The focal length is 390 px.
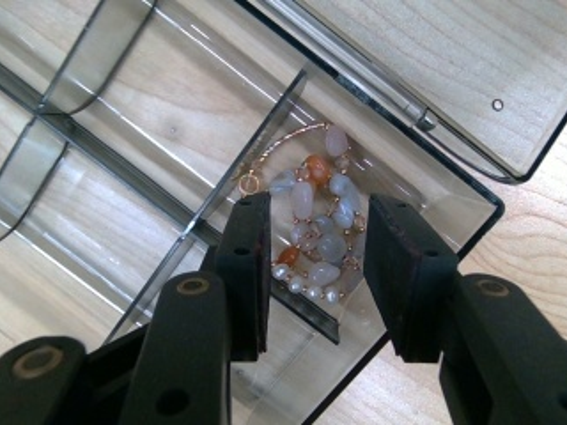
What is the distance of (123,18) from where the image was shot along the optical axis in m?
0.13

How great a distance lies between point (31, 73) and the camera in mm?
143

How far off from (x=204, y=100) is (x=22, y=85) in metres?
0.07

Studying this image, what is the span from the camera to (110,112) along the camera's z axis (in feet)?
0.47

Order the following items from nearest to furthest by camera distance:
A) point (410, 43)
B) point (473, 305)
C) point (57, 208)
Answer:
point (473, 305), point (410, 43), point (57, 208)

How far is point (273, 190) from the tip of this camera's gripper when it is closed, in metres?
0.04

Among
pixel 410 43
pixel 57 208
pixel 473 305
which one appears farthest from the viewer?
pixel 57 208

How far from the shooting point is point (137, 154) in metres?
0.14

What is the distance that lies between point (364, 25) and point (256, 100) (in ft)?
0.15

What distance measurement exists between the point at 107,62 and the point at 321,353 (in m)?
0.13

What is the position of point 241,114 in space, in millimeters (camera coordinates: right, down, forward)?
(-15, -35, 139)

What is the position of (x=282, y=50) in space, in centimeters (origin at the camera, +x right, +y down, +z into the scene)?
(0.0, -5.6, 13.3)

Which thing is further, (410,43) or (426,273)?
(410,43)

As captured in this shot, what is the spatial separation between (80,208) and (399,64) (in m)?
0.13

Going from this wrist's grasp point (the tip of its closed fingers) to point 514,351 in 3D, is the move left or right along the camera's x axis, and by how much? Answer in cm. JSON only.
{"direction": "right", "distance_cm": 2.2}

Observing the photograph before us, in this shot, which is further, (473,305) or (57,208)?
(57,208)

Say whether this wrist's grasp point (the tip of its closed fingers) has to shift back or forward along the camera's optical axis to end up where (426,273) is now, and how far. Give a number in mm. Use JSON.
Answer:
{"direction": "back", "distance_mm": 42}

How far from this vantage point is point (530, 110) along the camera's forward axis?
5.16 inches

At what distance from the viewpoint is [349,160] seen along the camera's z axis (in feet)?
0.45

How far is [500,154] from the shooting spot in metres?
0.13

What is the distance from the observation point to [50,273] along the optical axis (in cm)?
15.8

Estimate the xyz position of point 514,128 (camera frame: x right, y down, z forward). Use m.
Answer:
(0.081, -0.029, 0.132)

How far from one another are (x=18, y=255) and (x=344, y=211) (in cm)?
13.3

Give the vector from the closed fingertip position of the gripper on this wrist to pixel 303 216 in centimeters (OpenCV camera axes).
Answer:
(-0.3, -0.5, 2.8)

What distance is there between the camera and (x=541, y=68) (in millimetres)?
129

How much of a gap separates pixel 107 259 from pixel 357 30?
0.13 meters

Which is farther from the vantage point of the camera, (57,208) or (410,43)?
(57,208)
